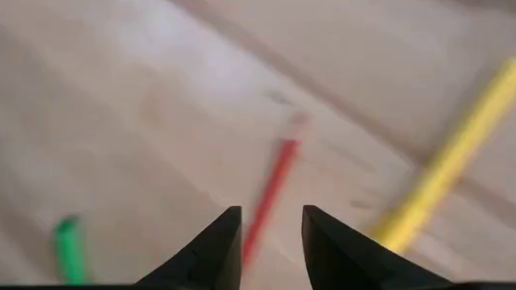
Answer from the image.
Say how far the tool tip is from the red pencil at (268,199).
3 in
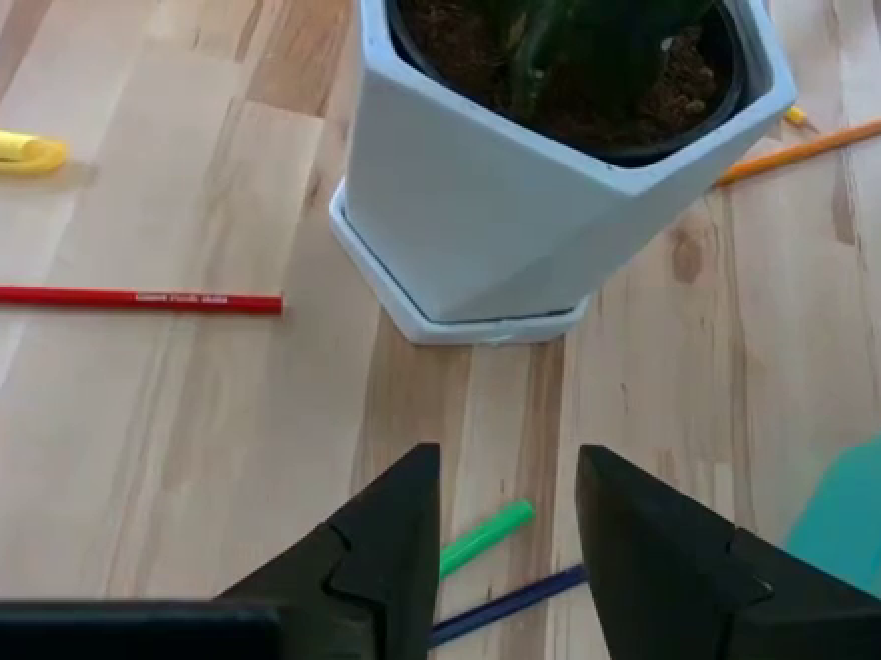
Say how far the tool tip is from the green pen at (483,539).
6 in
